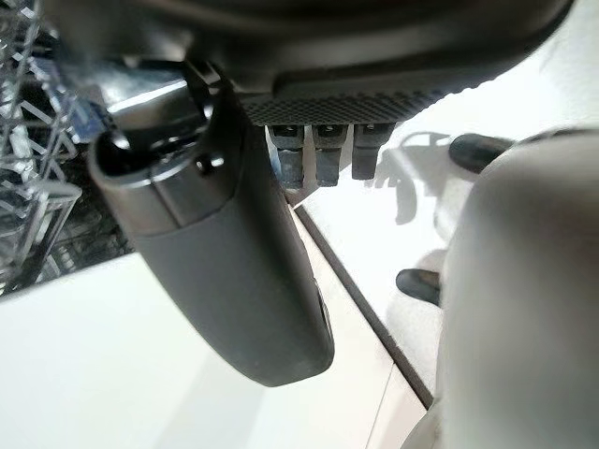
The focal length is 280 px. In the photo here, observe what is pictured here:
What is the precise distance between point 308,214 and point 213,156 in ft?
2.360

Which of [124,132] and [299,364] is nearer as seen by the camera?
[124,132]

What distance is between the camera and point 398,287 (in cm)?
68.7

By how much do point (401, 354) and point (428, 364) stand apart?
0.202 feet

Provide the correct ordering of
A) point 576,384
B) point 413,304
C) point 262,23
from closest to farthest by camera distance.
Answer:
point 262,23
point 576,384
point 413,304

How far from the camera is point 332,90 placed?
0.201 ft

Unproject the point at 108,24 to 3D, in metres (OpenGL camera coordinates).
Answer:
(-0.028, 0.031, -0.042)

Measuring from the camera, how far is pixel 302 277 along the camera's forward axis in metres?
0.076

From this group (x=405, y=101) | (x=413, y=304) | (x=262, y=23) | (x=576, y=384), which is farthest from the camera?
(x=413, y=304)

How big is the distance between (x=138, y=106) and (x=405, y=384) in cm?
80.7

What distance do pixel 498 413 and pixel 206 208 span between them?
0.170 m

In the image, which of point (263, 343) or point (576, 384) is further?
point (576, 384)

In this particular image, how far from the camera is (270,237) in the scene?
6.3 centimetres

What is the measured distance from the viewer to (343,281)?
0.761 m

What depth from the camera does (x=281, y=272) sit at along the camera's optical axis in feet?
0.222

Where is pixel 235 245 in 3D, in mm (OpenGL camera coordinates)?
(-13, -2, -57)

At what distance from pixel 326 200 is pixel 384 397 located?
46.6 cm

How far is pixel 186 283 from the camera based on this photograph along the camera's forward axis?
6.1 cm

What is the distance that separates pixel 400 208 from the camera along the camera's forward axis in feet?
2.167

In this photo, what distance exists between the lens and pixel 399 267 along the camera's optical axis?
684 millimetres

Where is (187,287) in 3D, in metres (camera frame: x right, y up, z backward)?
(-0.024, -0.012, -0.061)

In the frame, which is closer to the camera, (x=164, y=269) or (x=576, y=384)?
(x=164, y=269)
